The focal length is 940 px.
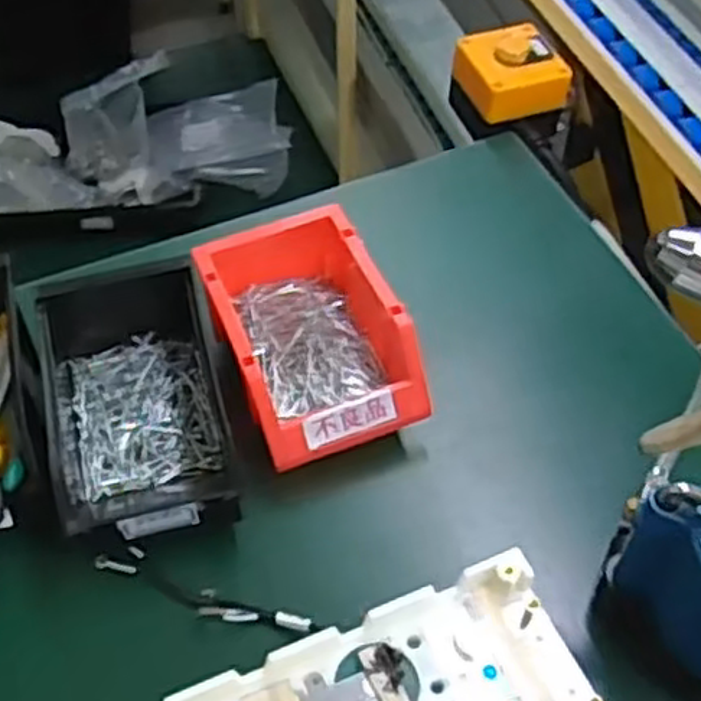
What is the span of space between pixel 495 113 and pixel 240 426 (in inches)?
15.58

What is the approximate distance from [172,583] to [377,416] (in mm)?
164

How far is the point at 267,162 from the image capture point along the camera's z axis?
181.4 centimetres

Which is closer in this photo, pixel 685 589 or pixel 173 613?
pixel 685 589

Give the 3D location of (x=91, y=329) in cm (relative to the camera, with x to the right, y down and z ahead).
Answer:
(-19.0, -1.5, 67.5)

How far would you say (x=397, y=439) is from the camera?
2.122 ft

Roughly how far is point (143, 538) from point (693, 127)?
1.912 feet

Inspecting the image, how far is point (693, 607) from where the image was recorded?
465 millimetres

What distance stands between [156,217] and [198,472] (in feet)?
3.999

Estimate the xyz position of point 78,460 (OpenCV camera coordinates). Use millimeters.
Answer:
(-179, 73, 602)

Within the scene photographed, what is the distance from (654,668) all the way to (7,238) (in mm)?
1464

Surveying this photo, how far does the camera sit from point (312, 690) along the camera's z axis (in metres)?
0.362

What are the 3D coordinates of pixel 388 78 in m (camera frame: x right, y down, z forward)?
(0.060, -0.451, 1.594)

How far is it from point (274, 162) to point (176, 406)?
49.48 inches

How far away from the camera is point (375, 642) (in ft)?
1.221

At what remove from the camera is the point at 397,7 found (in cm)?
193.8

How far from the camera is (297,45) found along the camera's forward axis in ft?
7.116

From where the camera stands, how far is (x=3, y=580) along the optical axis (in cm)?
55.6

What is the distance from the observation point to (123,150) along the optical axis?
180.6 centimetres
